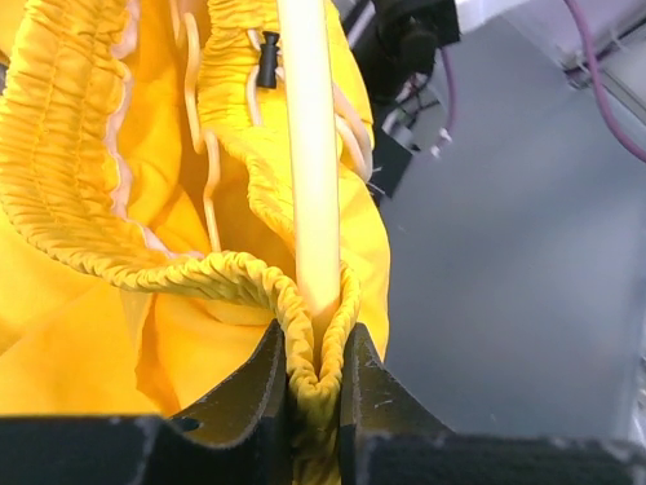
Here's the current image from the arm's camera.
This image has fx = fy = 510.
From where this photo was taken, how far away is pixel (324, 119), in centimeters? 12.5 centimeters
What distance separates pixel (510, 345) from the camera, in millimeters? 516 millimeters
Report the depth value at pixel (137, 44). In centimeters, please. 21.9 centimeters
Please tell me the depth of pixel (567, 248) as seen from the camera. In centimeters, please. 60.1 centimeters
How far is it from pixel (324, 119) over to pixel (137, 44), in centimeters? 13.4 centimeters
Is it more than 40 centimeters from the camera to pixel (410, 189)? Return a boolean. True
